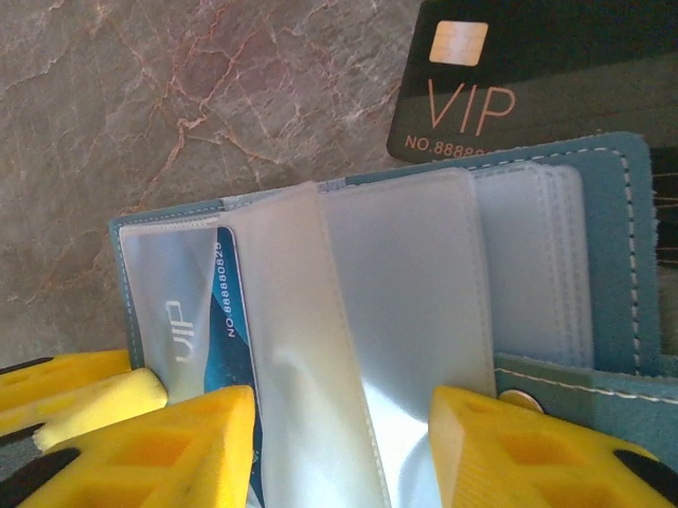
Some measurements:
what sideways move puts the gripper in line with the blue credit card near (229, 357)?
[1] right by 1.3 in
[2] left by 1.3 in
[2]
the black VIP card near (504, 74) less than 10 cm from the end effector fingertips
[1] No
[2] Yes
[2]
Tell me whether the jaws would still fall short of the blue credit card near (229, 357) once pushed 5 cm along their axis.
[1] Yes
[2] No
[2]
